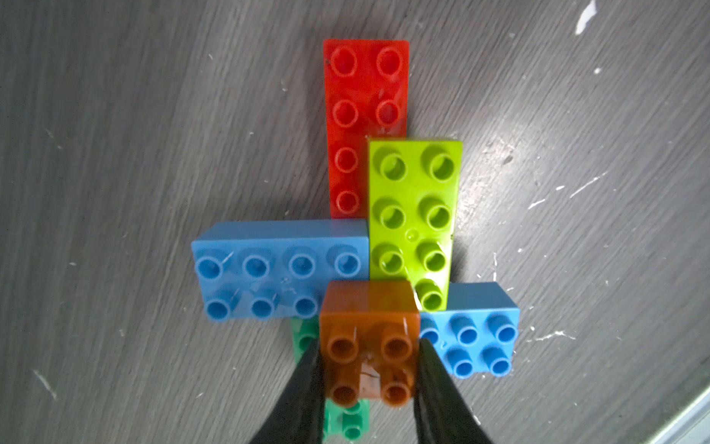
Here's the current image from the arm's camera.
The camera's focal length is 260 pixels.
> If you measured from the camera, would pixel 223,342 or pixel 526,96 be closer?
Pixel 526,96.
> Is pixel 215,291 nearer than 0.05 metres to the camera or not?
Nope.
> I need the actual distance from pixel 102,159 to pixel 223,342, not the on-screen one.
0.104 metres.
